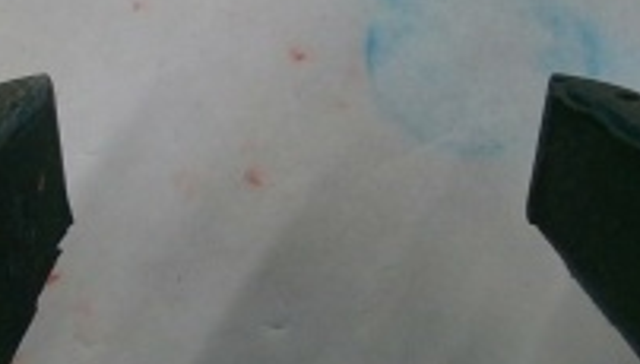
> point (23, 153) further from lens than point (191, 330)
no
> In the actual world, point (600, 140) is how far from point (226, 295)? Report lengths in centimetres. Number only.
7.2
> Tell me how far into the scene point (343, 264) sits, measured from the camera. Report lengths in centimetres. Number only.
13.0
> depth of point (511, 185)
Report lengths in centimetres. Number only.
13.2
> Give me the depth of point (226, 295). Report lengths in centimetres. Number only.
13.0
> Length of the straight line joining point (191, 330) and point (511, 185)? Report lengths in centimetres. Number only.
6.6
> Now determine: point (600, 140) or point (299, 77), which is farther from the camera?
point (299, 77)
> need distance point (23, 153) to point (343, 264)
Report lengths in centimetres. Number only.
6.2
